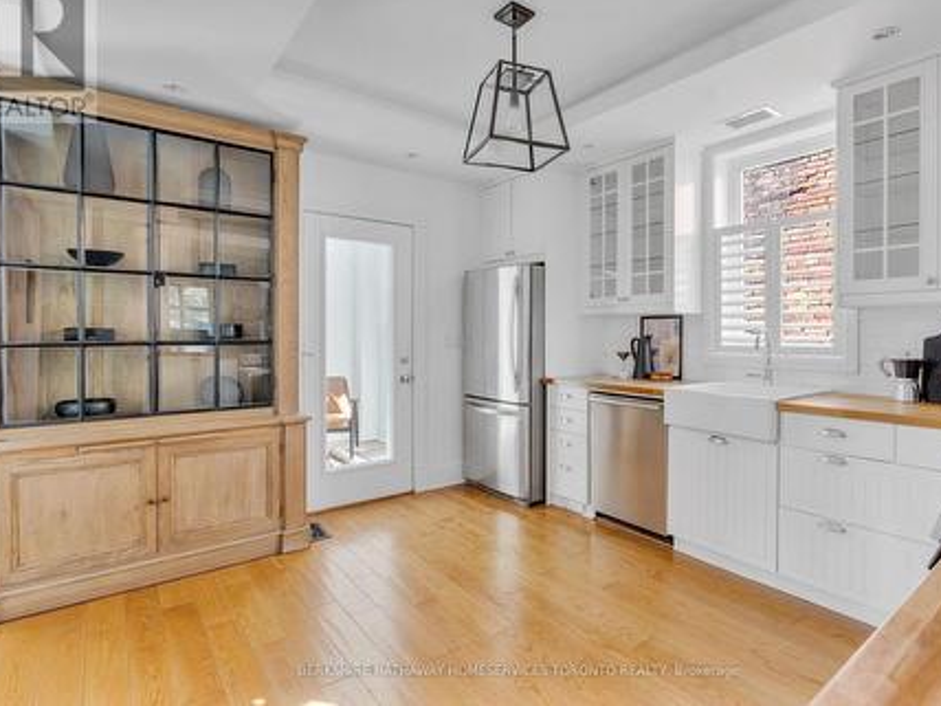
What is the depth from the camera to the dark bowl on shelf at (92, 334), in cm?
279.9
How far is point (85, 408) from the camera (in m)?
2.760
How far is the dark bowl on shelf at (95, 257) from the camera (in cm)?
280.2
